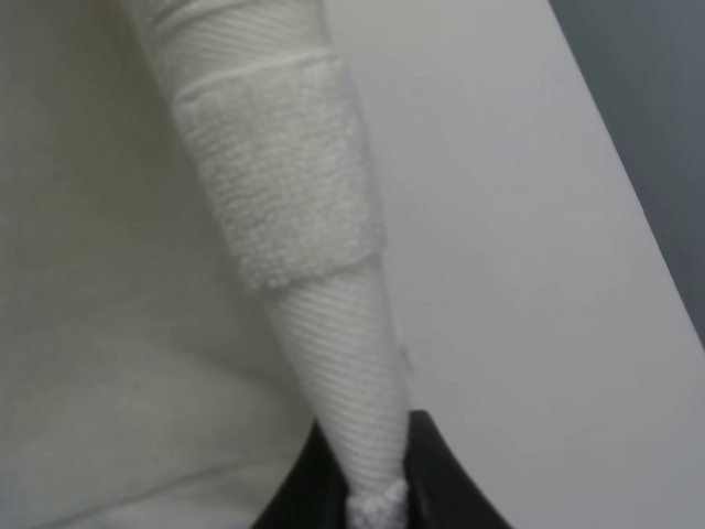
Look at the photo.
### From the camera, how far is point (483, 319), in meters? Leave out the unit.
0.307

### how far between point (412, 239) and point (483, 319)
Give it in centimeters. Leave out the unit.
5.3

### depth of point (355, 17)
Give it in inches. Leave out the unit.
10.7

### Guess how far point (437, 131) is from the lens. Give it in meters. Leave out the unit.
0.293

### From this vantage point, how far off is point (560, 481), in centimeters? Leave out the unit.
32.9

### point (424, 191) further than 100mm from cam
Yes.

